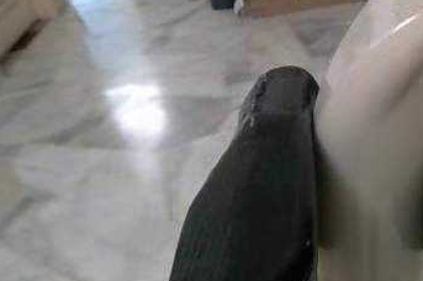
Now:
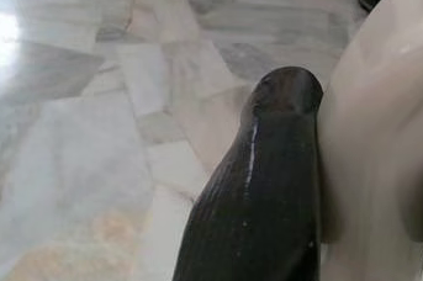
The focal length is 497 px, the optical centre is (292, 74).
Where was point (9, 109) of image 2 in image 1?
[166, 151]
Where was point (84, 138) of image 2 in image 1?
hidden
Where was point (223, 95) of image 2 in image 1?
hidden
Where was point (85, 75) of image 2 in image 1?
[220, 114]
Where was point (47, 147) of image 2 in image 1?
[200, 176]
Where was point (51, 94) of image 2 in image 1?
[195, 134]
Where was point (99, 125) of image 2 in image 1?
hidden
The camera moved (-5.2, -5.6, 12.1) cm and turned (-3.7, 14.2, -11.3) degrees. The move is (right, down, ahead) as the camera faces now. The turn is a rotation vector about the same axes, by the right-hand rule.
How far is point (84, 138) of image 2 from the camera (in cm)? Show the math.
In image 1: hidden, so can't triangulate
Estimated depth ≈ 110.5 cm
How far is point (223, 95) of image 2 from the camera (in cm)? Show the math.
In image 1: hidden, so can't triangulate
Estimated depth ≈ 131.7 cm
